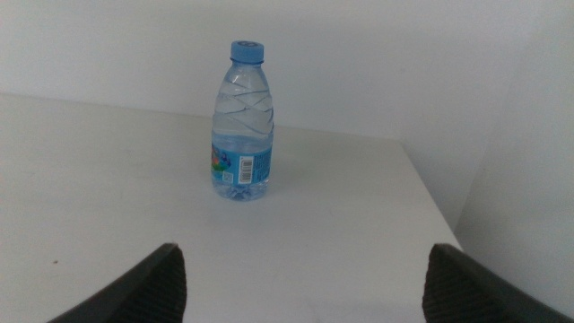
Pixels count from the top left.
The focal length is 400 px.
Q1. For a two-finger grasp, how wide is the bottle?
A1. approx. 6.4 cm

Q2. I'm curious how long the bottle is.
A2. approx. 17.0 cm

